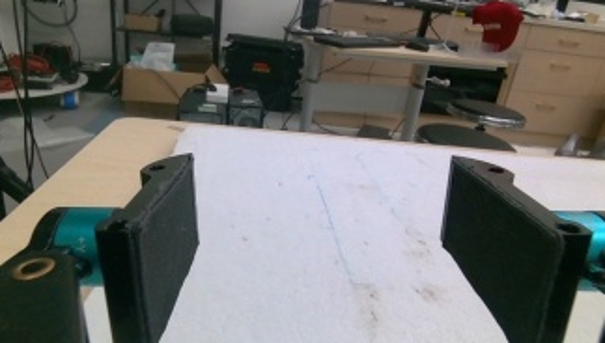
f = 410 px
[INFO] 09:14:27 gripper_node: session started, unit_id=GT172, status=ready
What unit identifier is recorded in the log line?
The identifier is GT172.

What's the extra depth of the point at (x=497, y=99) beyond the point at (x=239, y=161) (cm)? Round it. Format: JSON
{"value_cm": 248}

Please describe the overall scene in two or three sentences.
The view looks out between two dark gripper jaws over a table covered with a white, stained material bearing faint blue lines. Behind the table is a cluttered workspace with a desk, stools, wooden drawers, shelving and a cardboard box.

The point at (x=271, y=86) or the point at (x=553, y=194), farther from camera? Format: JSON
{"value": "point at (x=271, y=86)"}

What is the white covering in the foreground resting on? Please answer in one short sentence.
The white covering is resting on a light wooden table.

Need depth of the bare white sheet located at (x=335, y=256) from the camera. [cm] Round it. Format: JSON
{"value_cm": 26}

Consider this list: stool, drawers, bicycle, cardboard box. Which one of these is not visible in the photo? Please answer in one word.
Bicycle

